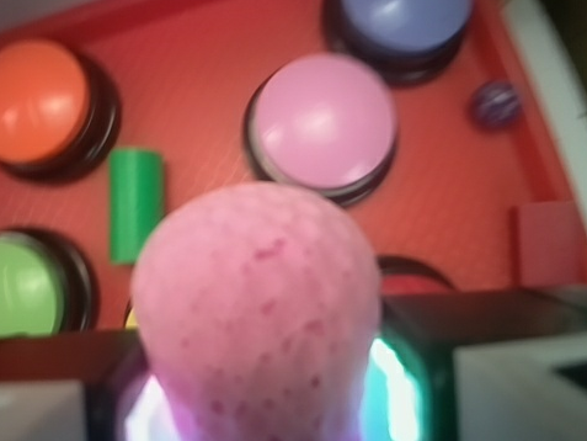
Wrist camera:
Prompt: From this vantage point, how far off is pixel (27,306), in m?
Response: About 0.20 m

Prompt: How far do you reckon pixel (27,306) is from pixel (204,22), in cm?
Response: About 20 cm

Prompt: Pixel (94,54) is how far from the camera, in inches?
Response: About 10 in

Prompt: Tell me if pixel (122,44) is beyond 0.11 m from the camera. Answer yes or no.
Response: Yes

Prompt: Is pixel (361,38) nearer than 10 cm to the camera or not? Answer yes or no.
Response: No

